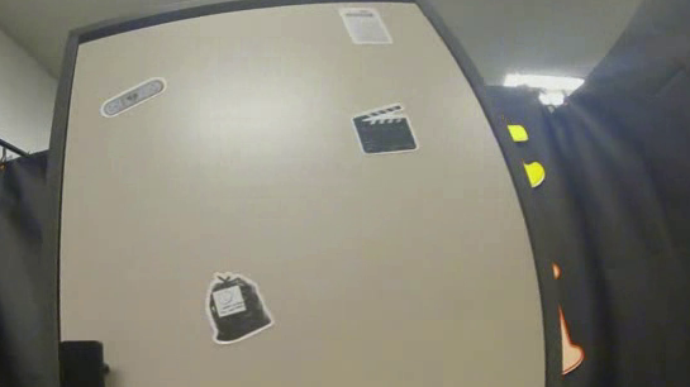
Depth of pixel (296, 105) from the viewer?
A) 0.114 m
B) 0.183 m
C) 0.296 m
C
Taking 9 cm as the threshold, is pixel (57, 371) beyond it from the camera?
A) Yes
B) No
A
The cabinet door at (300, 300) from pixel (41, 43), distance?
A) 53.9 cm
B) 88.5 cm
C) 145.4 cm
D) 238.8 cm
D
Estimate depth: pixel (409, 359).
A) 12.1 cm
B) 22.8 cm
B
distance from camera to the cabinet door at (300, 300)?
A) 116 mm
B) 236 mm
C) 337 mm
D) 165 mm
B
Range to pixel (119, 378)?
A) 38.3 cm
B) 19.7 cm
B
